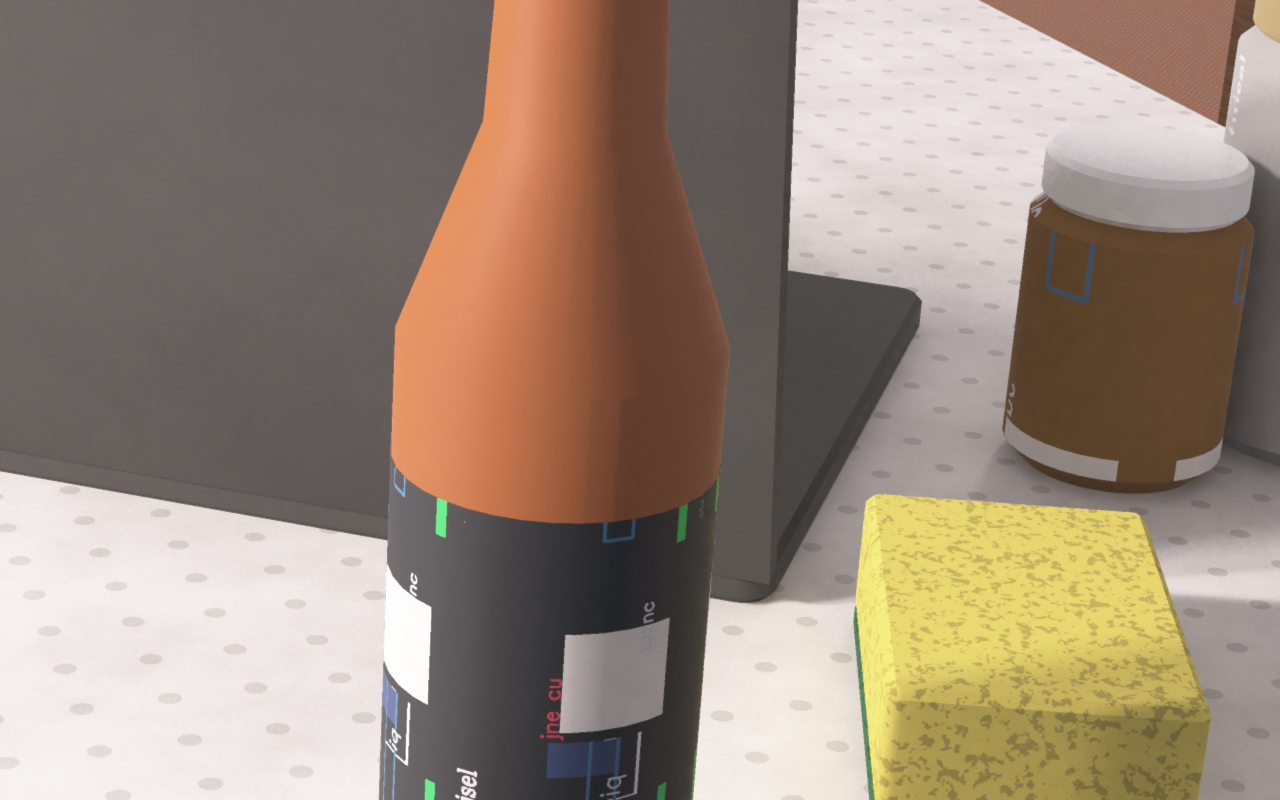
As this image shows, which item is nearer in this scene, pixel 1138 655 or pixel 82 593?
pixel 1138 655

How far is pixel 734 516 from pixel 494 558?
8.83 inches

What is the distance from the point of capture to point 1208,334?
0.779 metres

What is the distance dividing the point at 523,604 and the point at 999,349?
44.7 cm

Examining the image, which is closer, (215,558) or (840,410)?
(215,558)

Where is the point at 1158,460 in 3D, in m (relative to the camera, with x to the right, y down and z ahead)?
(0.148, 0.017, 0.788)

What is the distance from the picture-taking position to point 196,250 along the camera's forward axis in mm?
698

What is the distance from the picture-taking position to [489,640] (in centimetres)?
48.5

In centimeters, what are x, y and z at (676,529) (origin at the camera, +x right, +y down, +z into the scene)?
(0.6, 2.3, 48.6)

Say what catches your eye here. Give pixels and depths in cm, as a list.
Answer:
- jar (1129, 307): 77.1 cm

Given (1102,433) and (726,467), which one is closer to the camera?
(726,467)

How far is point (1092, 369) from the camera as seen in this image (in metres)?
0.780

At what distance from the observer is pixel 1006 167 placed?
1098mm

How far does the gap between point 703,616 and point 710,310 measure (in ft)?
0.193

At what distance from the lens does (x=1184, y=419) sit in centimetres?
78.6

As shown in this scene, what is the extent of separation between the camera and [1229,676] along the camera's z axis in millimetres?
693

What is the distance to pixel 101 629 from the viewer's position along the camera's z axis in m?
0.677

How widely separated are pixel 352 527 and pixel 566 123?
290mm
